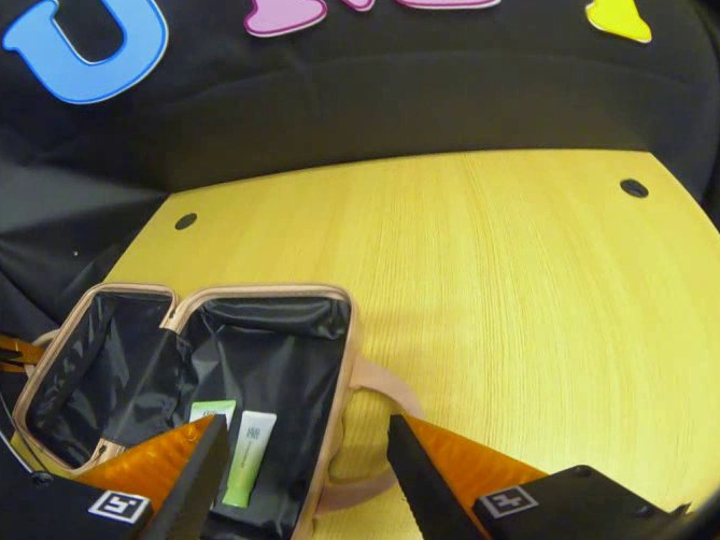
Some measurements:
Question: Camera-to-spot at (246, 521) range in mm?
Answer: Somewhere near 233 mm.

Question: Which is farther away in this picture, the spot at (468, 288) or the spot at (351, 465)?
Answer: the spot at (468, 288)

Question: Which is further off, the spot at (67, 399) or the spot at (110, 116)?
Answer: The spot at (110, 116).

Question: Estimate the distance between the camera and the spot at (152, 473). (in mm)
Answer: It's 79 mm away.

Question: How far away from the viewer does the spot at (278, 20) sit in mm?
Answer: It's 356 mm away.

